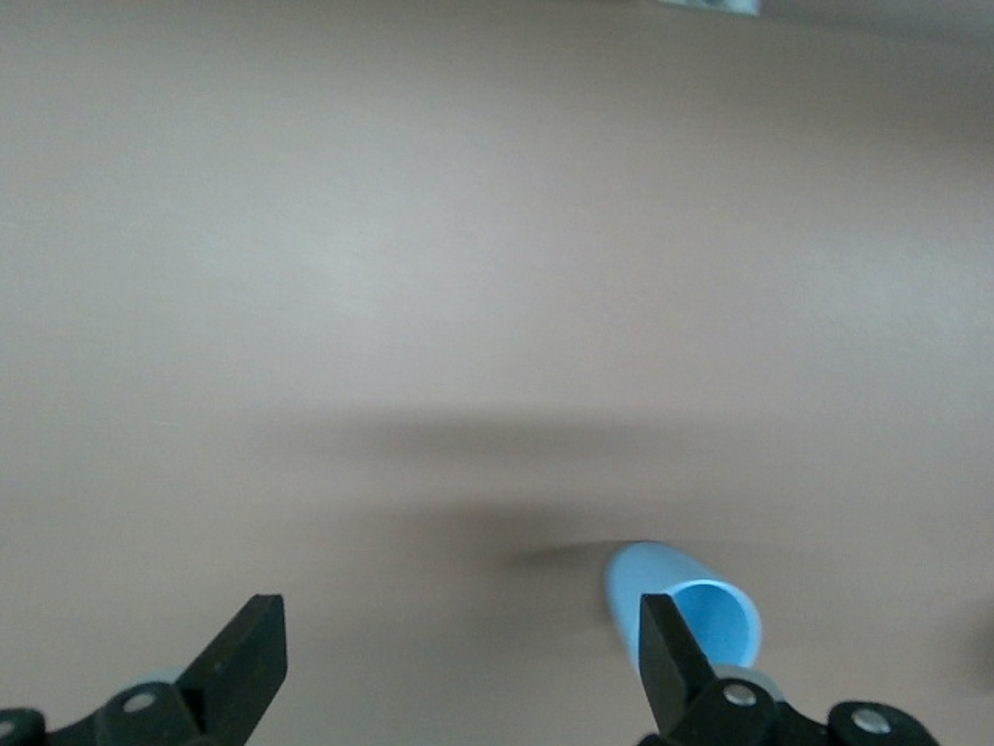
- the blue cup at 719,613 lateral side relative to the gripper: right
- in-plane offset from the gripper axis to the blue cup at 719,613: right: 14.9cm, down: 10.5cm
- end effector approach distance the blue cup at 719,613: 20.9cm
